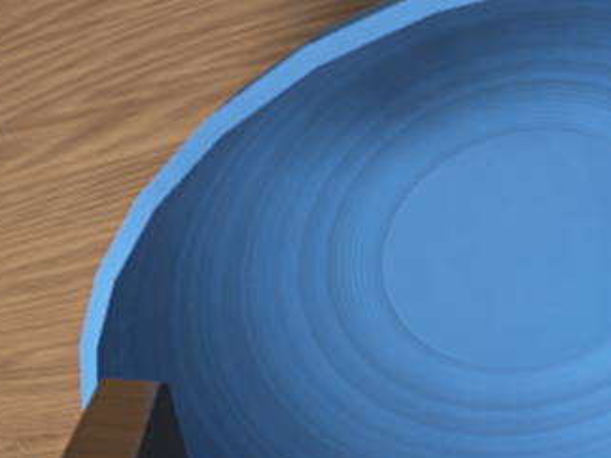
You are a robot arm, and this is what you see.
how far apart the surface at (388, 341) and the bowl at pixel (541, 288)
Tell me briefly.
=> I get 4.5 cm.
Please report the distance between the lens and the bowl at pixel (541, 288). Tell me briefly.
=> The depth is 18.9 cm.
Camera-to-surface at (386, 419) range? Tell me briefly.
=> The depth is 20.7 cm.
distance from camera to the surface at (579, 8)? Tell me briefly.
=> Close to 12.2 cm.
